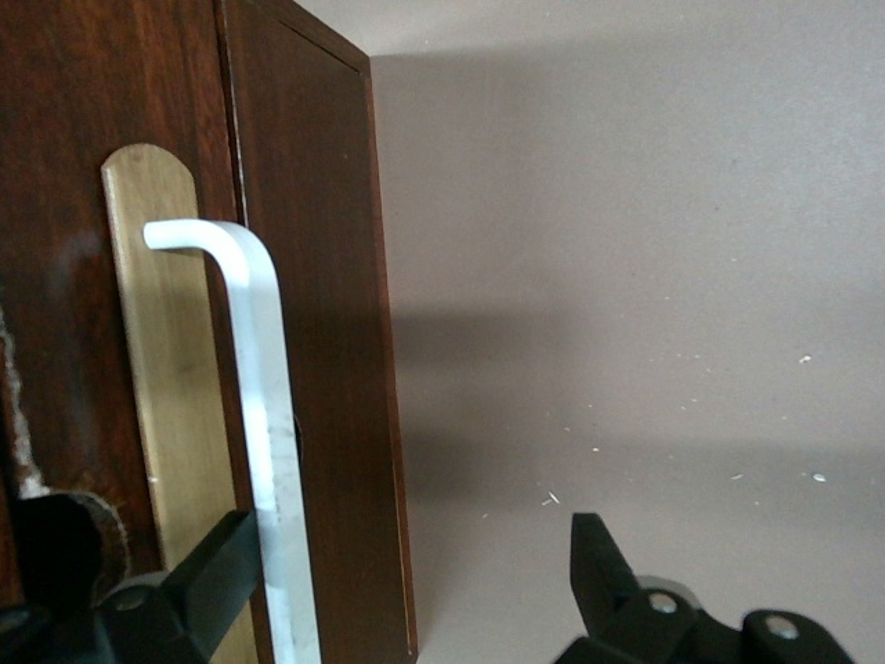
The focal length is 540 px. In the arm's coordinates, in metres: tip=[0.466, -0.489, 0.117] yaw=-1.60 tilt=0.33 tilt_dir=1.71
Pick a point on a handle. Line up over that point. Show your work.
Handle: at (262, 417)
Spot straight below the gripper: (504, 422)
Gap right in the image ≈ -0.028 m
Gap up in the image ≈ 0.045 m
Image right, in the arm's axes = (cos(yaw), sin(yaw)) = (cos(-1.60), sin(-1.60)) = (-0.029, -1.000)
Image up, in the arm's axes = (-sin(yaw), cos(yaw)) = (1.000, -0.029)
Move = gap right × image right + gap up × image up = -0.028 × (-0.029, -1.000) + 0.045 × (1.000, -0.029) = (0.046, 0.027) m
Goal = tip + move = (0.466, -0.489) + (0.046, 0.027) = (0.512, -0.462) m
Length of the move = √(0.046² + 0.027²) = 0.053 m
Lined up before moving (within 0.02 m)? 0.053 ≥ 0.02, so no
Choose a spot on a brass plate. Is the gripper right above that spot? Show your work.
Brass plate: at (152, 417)
Spot straight below the gripper: (504, 422)
Gap right in the image ≈ -0.057 m
Gap up in the image ≈ 0.045 m
Image right, in the arm's axes = (cos(yaw), sin(yaw)) = (cos(-1.60), sin(-1.60)) = (-0.029, -1.000)
Image up, in the arm's axes = (-sin(yaw), cos(yaw)) = (1.000, -0.029)
Move = gap right × image right + gap up × image up = -0.057 × (-0.029, -1.000) + 0.045 × (1.000, -0.029) = (0.047, 0.056) m
Goal = tip + move = (0.466, -0.489) + (0.047, 0.056) = (0.513, -0.433) m
Length of the move = √(0.047² + 0.056²) = 0.073 m
Lined up (within 0.02 m)? 0.073 ≥ 0.02, so no
